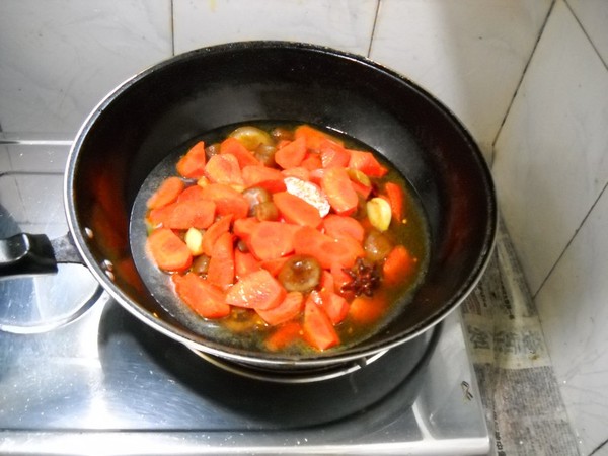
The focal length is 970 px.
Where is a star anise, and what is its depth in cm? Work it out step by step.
Location: (362, 278)
Edge pixels: (345, 292), (375, 263)
Size in pixels = √((375 - 345)² + (292 - 263)²) = 42 px
True size ≈ 3.0 cm
Distance from the camera = focal length × true size / size in pixels = 970 × 3.0 / 42 = 69.3 cm
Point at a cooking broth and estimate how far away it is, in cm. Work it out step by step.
Location: (352, 276)
Edge pixels: (131, 241), (427, 255)
Size in pixels = √((427 - 131)² + (255 - 241)²) = 296 px
True size ≈ 21.6 cm
Distance from the camera = focal length × true size / size in pixels = 970 × 21.6 / 296 = 70.8 cm
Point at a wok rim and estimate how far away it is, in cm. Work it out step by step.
Location: (268, 357)
Edge pixels: (64, 193), (492, 250)
Size in pixels = √((492 - 64)² + (250 - 193)²) = 432 px
True size ≈ 27.9 cm
Distance from the camera = focal length × true size / size in pixels = 970 × 27.9 / 432 = 62.6 cm
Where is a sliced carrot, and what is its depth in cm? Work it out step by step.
Location: (184, 215)
Edge pixels: (149, 218), (215, 211)
Size in pixels = √((215 - 149)² + (218 - 211)²) = 66 px
True size ≈ 5.0 cm
Distance from the camera = focal length × true size / size in pixels = 970 × 5.0 / 66 = 73.5 cm
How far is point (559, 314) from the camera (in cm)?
84.8
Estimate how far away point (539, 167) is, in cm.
87.7
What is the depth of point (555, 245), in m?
0.851
